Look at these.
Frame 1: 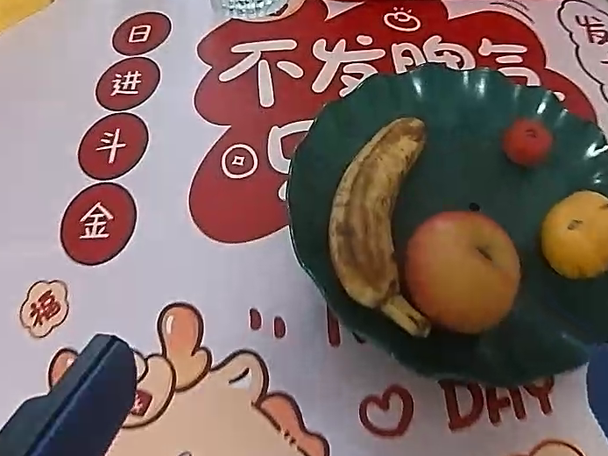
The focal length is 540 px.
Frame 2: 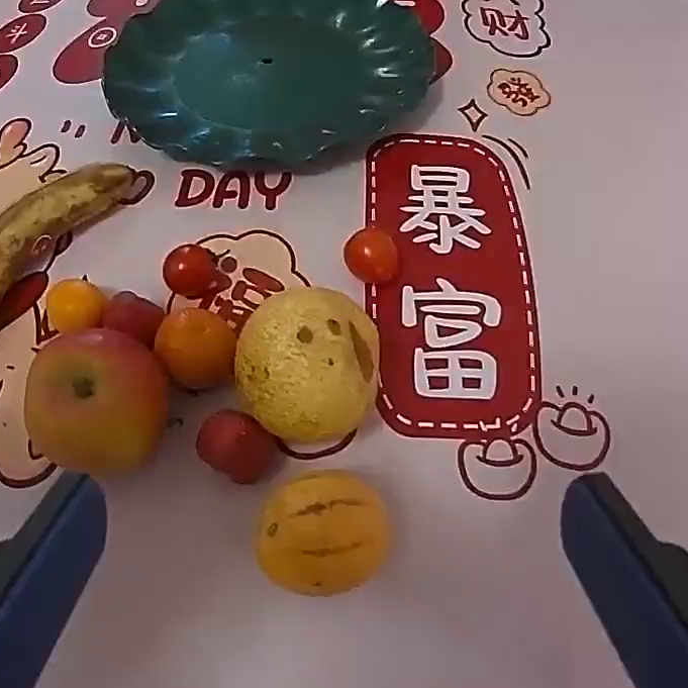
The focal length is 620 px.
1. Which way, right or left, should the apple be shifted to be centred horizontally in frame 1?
left
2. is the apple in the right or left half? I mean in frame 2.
left
